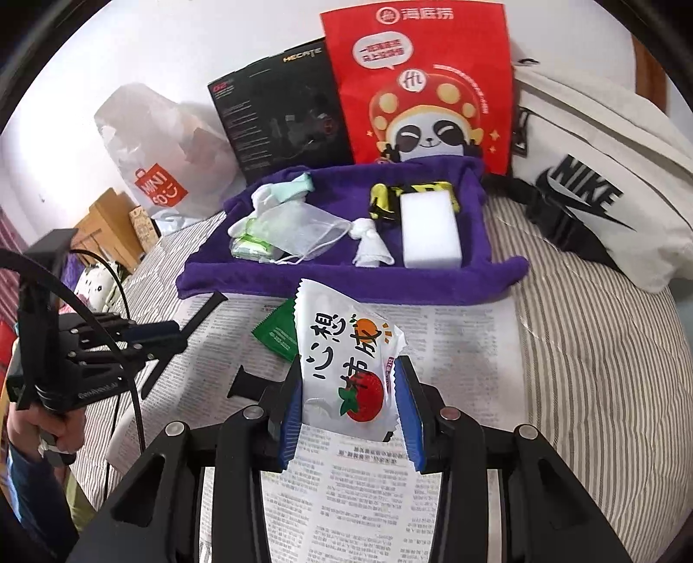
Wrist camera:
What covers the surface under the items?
Sheets of printed newspaper lie on top of a striped fabric.
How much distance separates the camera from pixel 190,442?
The camera sees pixel 190,442 at a depth of 6.2 centimetres.
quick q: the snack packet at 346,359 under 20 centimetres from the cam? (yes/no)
yes
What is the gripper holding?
It is holding a white packet with Chinese characters and red and orange fruit drawings.
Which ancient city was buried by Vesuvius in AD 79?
Pompeii was buried by the eruption of Vesuvius in AD 79.
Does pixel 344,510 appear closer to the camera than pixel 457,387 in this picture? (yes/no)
yes
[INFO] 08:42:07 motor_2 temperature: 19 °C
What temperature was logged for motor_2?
19 °C
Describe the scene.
A black two-jaw gripper is in the foreground, above newspaper spread on striped fabric. Behind it is a purple fabric-covered container of small items, with a red bag, a black box and a white Nike bag around it. At the left, a person's hand holds another black gripper-like device.
